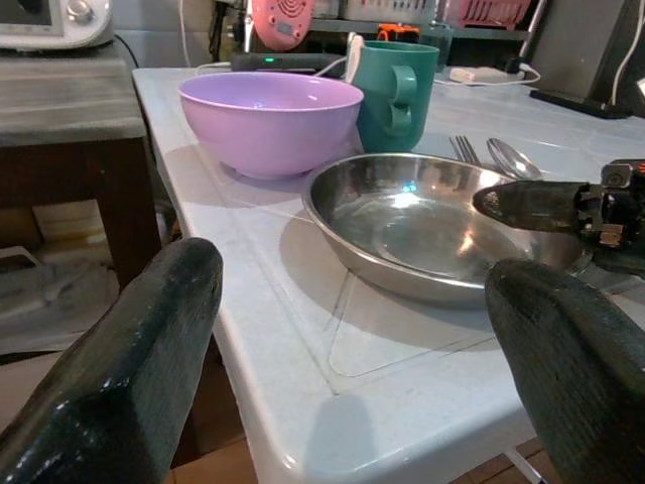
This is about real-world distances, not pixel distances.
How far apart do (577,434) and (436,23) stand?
951mm

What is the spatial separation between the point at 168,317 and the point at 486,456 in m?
0.153

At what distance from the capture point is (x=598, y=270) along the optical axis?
0.723 ft

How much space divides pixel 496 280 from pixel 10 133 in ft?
1.533

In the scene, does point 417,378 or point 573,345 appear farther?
point 417,378

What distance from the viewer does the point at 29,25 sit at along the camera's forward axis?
64.9 centimetres

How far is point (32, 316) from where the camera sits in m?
0.802

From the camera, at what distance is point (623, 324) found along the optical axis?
0.217 feet

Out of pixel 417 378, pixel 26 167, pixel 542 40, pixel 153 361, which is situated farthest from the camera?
pixel 542 40

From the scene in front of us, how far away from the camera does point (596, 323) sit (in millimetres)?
66

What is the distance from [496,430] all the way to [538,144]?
398mm

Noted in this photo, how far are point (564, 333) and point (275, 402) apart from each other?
0.114 meters

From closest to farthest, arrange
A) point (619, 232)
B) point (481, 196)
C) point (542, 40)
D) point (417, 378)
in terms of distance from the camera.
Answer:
1. point (417, 378)
2. point (619, 232)
3. point (481, 196)
4. point (542, 40)

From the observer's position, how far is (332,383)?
0.538 feet

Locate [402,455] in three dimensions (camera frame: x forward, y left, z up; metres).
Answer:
(0.141, -0.026, -0.073)

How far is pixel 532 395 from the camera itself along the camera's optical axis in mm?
80

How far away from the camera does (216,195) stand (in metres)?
0.303

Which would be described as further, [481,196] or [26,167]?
[26,167]

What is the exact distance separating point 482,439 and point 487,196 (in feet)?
0.509

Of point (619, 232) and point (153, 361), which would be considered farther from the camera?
point (619, 232)

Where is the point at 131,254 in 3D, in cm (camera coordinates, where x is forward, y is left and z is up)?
(52.7, 25.1, -1.7)

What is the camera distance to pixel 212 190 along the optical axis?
0.311 m

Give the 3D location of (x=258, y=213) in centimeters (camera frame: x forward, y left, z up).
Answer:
(28.2, 4.7, 1.9)
